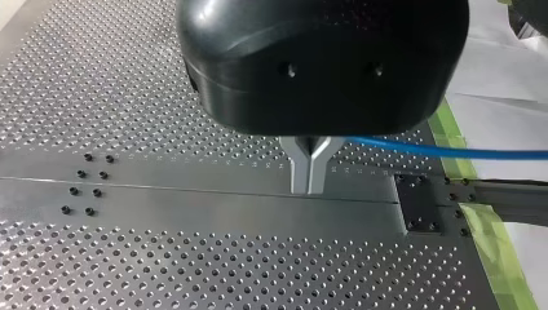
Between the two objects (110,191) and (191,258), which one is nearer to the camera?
(191,258)

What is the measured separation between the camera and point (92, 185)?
0.535 meters

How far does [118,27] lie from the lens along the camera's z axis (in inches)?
30.73

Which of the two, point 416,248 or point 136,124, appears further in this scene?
point 136,124

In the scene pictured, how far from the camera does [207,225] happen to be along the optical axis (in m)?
0.512

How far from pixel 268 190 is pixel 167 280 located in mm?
181

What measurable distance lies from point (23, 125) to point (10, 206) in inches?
5.86

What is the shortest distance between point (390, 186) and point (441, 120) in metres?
0.192

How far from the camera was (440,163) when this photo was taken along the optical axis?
62.1cm

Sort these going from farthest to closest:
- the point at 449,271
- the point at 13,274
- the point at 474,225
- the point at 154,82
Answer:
1. the point at 154,82
2. the point at 474,225
3. the point at 449,271
4. the point at 13,274

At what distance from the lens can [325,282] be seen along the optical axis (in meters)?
0.476

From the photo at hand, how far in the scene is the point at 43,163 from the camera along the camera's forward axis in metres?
0.551

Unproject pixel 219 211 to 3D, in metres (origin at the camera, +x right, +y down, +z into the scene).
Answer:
(-0.080, 0.059, 0.527)

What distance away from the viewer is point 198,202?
1.749 ft

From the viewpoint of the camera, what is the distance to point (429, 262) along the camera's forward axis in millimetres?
507

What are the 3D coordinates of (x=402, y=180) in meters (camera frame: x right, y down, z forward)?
(0.185, 0.019, 0.585)

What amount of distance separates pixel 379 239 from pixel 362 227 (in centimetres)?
2.6
